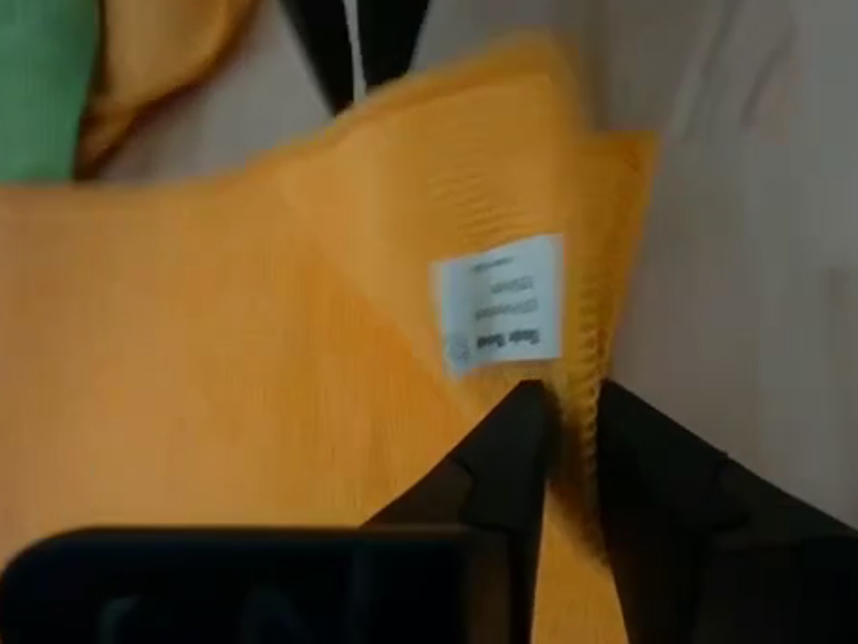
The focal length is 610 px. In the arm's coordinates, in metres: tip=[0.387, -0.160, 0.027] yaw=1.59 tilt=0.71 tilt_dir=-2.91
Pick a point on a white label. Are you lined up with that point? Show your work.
White label: pixel (501, 305)
Spot straight below the gripper: (589, 434)
Error right in the picture ≈ -0.013 m
Error up in the picture ≈ 0.020 m
Picture right, in the arm's axes = (cos(yaw), sin(yaw)) = (cos(1.59), sin(1.59)) = (-0.019, 1.000)
Picture up, in the arm's axes = (-sin(yaw), cos(yaw)) = (-1.000, -0.019)
Move = error right × picture right + error up × picture up = -0.013 × (-0.019, 1.000) + 0.020 × (-1.000, -0.019) = (-0.020, -0.013) m
New position = tip + move = (0.387, -0.160) + (-0.020, -0.013) = (0.367, -0.173) m
Length of the move = √((-0.020)² + (-0.013)²) = 0.024 m
Lined up (within 0.02 m)? 0.024 ≥ 0.02, so no
